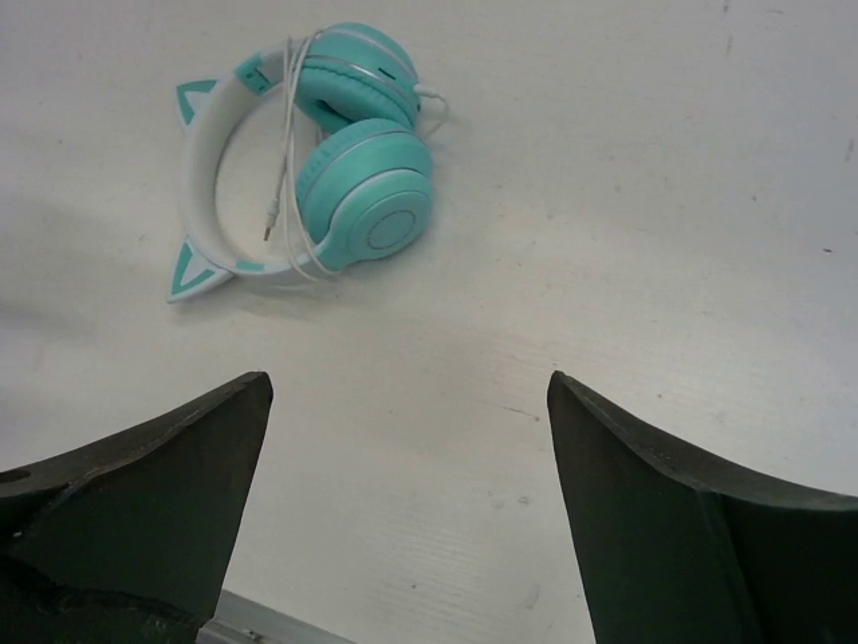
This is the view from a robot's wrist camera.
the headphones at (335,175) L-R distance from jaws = left: 47 mm
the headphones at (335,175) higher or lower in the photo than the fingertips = higher
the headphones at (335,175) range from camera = 290 mm
